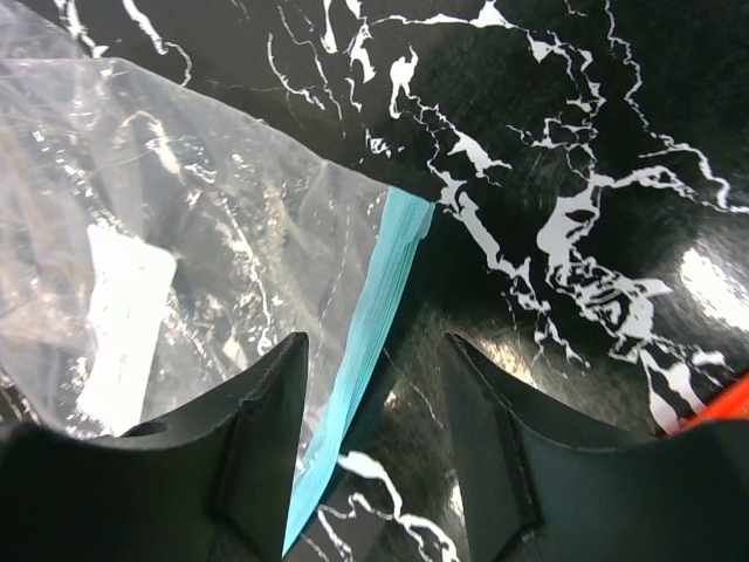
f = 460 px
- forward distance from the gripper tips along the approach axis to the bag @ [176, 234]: 97 millimeters
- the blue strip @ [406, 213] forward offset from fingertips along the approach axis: 46 millimeters
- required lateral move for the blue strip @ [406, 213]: Right
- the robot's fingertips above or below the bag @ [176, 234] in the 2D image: Below
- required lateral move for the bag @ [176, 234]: Left
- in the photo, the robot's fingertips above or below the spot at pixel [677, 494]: Above
